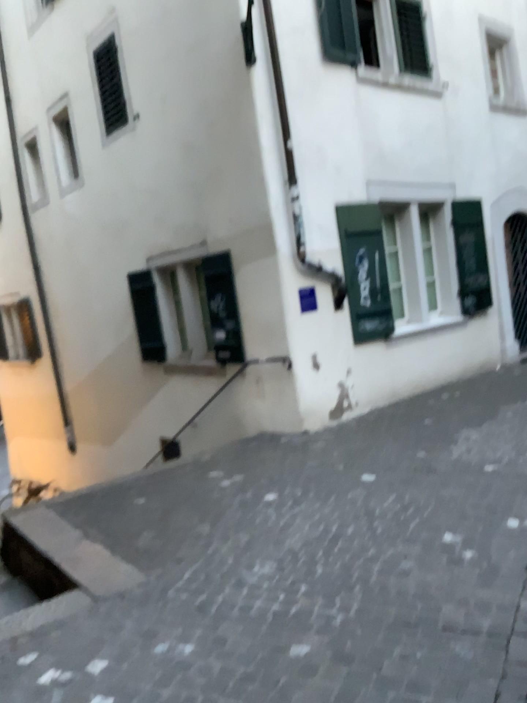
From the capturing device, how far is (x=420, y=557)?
3.42m

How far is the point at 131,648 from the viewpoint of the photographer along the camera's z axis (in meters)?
2.78

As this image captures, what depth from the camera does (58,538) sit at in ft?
14.7

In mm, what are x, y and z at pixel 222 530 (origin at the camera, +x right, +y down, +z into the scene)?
(-281, 1312, 4172)

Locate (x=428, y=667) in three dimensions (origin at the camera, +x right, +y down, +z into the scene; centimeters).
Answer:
(67, 131, 240)

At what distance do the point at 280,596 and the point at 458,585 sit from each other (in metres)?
0.93

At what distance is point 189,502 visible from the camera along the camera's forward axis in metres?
4.88

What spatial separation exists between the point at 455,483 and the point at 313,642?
2.32m

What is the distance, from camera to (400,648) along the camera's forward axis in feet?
8.34

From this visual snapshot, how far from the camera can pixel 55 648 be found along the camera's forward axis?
288 centimetres

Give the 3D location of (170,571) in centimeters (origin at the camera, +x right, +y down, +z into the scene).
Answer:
(-56, 139, 363)

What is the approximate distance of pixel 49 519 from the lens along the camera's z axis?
497 centimetres

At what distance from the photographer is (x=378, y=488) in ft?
15.2

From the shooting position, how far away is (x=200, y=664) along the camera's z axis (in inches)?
101
